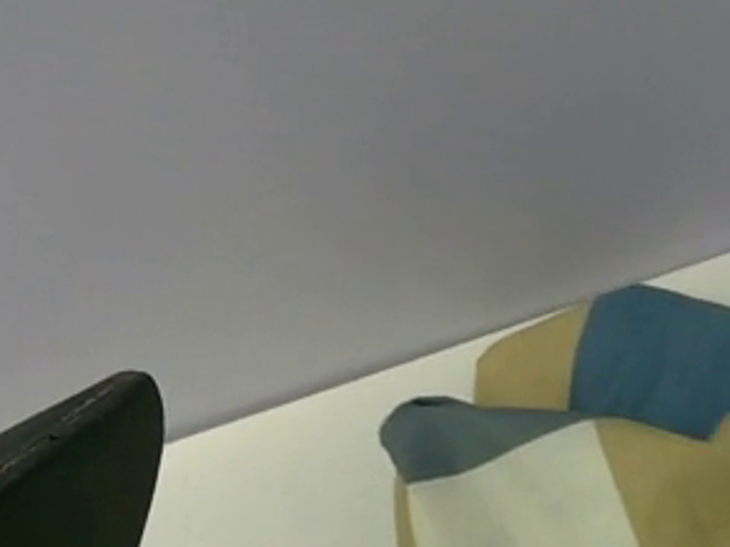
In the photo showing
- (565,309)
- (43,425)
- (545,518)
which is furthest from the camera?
(565,309)

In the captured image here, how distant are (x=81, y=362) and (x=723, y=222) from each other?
53.4 cm

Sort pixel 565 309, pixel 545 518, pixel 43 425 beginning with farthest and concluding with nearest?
1. pixel 565 309
2. pixel 545 518
3. pixel 43 425

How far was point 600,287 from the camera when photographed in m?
0.823

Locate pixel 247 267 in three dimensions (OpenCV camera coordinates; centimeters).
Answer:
(-8.8, -0.3, 76.6)

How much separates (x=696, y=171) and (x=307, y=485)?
0.394m

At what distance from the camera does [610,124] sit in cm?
70.2

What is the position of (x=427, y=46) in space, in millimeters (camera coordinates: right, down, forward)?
(42, -147, 643)

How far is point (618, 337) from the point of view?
2.329 ft

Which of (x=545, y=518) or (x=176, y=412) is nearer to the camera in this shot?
(x=545, y=518)

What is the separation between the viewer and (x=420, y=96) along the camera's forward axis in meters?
0.671

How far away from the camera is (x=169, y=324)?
0.802m

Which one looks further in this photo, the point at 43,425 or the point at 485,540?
the point at 485,540

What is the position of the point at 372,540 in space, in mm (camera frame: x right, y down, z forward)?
(7, 201, 743)

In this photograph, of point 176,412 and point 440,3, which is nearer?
point 440,3

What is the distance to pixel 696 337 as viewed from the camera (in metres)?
0.673

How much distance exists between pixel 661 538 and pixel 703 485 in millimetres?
39

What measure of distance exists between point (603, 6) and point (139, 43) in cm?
29.7

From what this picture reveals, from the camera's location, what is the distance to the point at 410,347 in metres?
0.849

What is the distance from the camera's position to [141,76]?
64.0 centimetres

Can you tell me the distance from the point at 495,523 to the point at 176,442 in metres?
0.378

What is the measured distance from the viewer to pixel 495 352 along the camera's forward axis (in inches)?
31.18

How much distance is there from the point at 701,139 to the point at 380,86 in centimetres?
24.9
